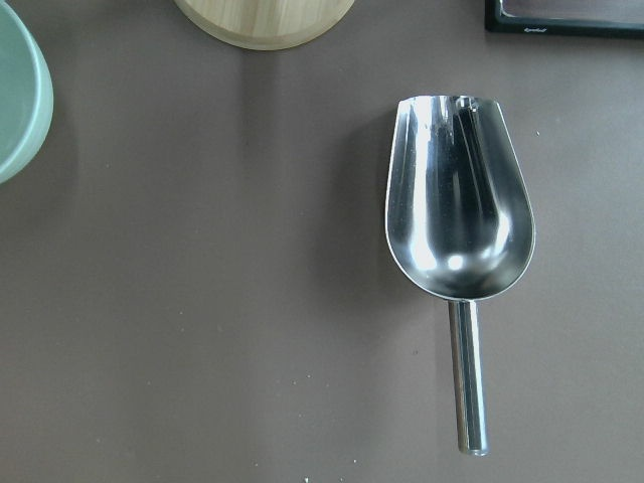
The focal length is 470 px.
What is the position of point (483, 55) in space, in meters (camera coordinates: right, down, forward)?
(0.117, -0.134, 0.339)

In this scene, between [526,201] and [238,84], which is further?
[238,84]

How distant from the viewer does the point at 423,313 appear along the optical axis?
33.7 centimetres

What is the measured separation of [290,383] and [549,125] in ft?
0.875

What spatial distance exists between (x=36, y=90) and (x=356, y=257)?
223 mm

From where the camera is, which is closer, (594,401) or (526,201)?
(526,201)

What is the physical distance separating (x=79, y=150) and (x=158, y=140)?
0.179 ft

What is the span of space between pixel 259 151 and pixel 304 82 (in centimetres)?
5.9

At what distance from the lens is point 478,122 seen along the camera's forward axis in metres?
0.316

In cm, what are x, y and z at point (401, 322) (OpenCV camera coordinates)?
(5.7, 6.0, 33.6)

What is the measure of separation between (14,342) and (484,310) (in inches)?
13.12

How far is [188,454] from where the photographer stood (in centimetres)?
32.9

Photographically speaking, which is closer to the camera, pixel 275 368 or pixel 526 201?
pixel 526 201

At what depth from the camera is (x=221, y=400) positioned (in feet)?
1.082

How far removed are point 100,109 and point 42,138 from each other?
0.049 meters

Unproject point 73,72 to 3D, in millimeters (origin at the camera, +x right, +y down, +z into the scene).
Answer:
(-174, -117, 324)

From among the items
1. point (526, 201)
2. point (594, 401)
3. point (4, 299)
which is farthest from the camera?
point (594, 401)

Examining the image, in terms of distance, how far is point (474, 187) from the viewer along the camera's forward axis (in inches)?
12.29

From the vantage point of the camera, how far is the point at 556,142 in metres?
0.342

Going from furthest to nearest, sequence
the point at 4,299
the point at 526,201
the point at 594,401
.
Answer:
the point at 594,401
the point at 4,299
the point at 526,201

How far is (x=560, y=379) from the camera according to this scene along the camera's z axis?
1.121 feet

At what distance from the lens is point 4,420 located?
322 millimetres

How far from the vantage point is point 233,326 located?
33.0cm
